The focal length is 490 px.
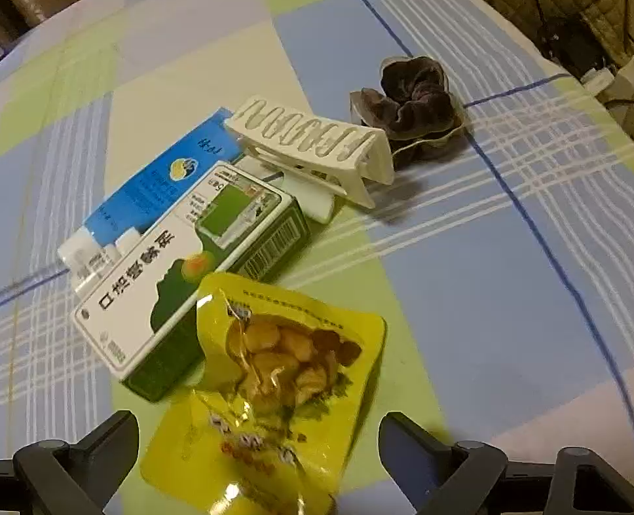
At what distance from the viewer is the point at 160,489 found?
18.0cm

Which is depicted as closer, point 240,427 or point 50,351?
point 240,427

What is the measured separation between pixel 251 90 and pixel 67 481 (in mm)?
290

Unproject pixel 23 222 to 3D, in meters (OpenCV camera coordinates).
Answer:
(-0.211, -0.029, 0.310)

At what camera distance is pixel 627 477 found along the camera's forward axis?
0.486 ft

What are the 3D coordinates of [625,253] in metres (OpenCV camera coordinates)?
(0.146, -0.005, 0.198)

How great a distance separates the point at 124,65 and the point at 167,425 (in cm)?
32.7

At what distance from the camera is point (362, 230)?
238 millimetres

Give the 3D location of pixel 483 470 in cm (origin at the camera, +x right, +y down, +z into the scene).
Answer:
(3.2, 3.9, 8.2)

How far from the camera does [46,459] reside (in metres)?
0.077

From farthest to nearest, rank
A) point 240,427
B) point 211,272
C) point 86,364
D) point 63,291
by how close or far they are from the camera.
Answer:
1. point 63,291
2. point 86,364
3. point 211,272
4. point 240,427

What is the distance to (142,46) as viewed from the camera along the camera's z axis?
0.395 m

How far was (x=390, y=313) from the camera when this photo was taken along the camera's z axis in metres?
0.212

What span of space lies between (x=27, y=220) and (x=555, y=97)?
1.180ft

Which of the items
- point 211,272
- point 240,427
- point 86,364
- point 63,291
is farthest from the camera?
point 63,291

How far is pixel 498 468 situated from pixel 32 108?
0.474 metres

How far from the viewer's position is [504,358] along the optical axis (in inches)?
7.43

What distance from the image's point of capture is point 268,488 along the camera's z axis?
0.568ft

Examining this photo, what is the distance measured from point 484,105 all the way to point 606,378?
0.165 meters

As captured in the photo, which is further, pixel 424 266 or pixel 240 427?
pixel 424 266

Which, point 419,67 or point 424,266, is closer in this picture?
point 424,266

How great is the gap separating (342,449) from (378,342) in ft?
0.156

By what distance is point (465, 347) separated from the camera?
0.196m
